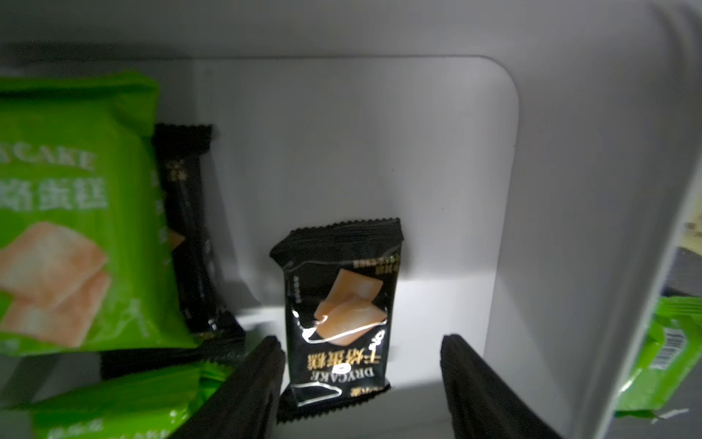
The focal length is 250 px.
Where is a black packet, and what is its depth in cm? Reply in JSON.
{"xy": [337, 261], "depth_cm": 9.4}
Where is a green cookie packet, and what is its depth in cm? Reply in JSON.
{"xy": [140, 406], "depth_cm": 8.1}
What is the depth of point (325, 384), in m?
0.10
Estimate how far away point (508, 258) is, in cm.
11.2
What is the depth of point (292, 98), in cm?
8.5
